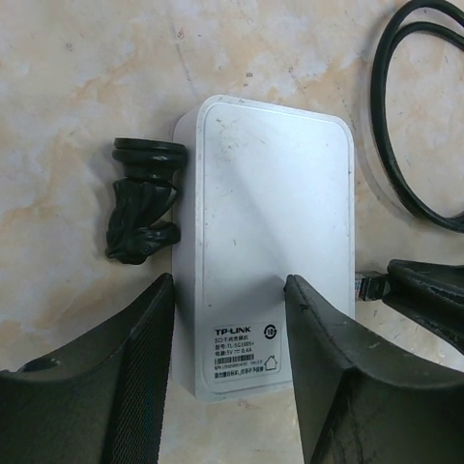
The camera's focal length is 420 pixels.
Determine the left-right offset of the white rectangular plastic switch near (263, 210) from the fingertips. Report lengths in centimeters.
Right: 1.1 cm.
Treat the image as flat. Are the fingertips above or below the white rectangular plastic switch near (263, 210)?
Below.
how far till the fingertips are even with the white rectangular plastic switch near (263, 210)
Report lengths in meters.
0.019 m.
